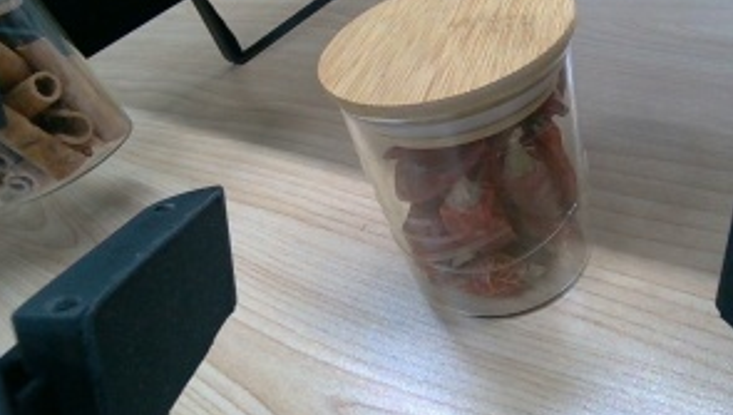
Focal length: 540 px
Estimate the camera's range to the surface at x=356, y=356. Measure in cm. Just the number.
17

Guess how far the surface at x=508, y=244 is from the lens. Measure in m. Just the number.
0.14

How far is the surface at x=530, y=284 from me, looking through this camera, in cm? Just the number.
15

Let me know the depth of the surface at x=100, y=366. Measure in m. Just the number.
0.06

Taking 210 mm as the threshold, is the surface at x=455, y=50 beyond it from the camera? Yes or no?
No.

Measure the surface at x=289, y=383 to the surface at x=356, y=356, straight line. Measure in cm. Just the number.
2

